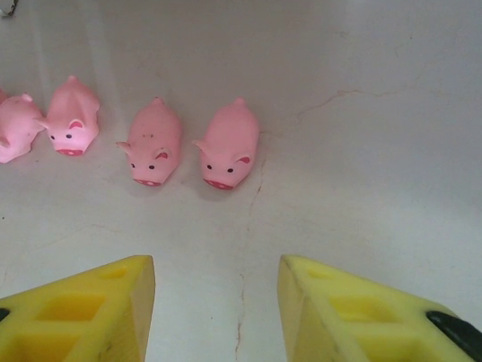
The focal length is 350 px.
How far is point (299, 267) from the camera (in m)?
0.08
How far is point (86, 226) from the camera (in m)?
0.22
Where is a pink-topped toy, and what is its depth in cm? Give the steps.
Pixel: (228, 146)
Edge pixels: (202, 173), (256, 119)
Span in pixels = √((256 − 202)² + (173 − 119)²) = 76 px
Real span ≈ 4.2 cm
Distance = focal length × real span ÷ span in pixels = 350 × 4.2 ÷ 76 = 19.3 cm
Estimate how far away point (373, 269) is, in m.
0.17
